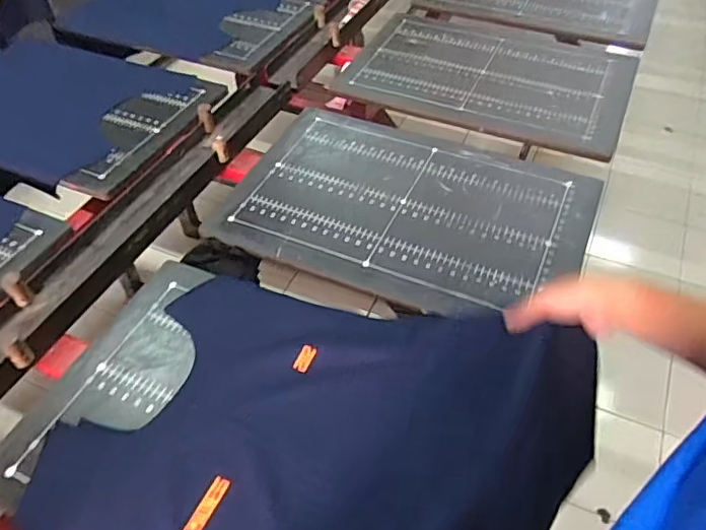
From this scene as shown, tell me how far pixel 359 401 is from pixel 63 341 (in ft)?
1.511

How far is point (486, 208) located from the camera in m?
1.012

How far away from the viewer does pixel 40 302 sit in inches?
34.86

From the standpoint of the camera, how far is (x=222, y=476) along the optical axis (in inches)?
27.05

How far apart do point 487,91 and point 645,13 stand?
2.261ft

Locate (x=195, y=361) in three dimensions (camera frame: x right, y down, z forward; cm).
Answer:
(-21.9, 13.4, 80.4)

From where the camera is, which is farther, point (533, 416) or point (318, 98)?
point (318, 98)

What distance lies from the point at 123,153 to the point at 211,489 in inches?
28.40

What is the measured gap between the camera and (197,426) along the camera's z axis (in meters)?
0.739

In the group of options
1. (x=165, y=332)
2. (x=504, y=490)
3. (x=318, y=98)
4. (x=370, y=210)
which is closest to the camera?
(x=504, y=490)

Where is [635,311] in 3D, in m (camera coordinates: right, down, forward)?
(0.333, 0.054, 0.683)

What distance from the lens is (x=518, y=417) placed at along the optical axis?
2.199ft

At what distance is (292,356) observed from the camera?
31.54 inches

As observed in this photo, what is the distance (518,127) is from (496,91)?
0.126m

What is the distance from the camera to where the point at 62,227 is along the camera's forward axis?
100.4cm

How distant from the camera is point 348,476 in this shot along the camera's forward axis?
25.92 inches

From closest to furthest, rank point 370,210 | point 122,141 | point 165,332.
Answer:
point 165,332
point 370,210
point 122,141

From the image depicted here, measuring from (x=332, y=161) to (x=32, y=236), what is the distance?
0.543 meters

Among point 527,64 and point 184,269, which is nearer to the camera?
point 184,269

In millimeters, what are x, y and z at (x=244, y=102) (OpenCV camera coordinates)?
(-232, -349, 1243)

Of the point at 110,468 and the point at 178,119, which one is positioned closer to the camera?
the point at 110,468

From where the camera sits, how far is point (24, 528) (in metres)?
0.663

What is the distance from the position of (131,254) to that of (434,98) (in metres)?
0.722
